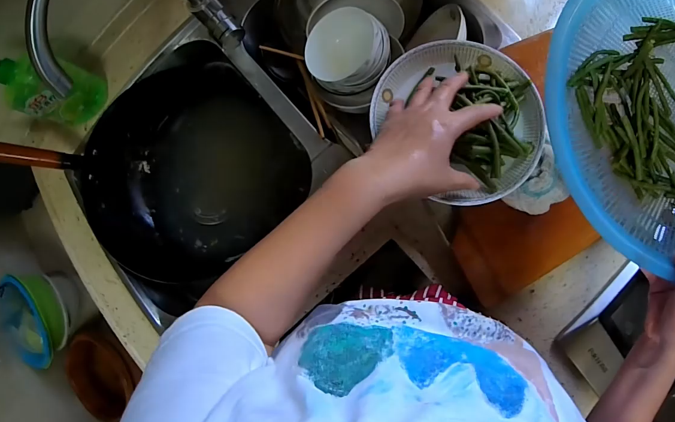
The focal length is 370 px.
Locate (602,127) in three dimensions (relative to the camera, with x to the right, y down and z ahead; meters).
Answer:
(0.270, -0.093, 0.303)

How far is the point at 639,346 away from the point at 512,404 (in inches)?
6.59

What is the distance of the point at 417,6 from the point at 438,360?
0.544 meters

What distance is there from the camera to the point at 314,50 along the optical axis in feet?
1.643

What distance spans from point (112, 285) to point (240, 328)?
38.6cm

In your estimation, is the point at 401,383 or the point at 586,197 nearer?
the point at 401,383

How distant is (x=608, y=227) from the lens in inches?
10.52

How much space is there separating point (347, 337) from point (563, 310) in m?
0.339

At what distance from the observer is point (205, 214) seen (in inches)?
23.43

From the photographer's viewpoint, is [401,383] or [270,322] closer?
[401,383]

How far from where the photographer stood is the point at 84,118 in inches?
21.35

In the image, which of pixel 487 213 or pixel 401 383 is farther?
pixel 487 213

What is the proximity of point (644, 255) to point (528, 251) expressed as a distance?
15.9 cm

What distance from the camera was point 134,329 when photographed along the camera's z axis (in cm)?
51.0

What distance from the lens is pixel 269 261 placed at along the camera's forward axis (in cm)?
29.7

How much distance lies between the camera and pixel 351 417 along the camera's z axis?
18.0 cm

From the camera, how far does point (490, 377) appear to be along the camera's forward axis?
234mm

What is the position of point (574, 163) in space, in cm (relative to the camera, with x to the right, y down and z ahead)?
(22.0, -4.8, 29.4)

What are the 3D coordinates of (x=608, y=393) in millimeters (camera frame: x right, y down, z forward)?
(272, 188, 268)

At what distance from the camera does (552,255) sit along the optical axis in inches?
15.64

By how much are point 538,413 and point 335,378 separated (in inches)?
5.68
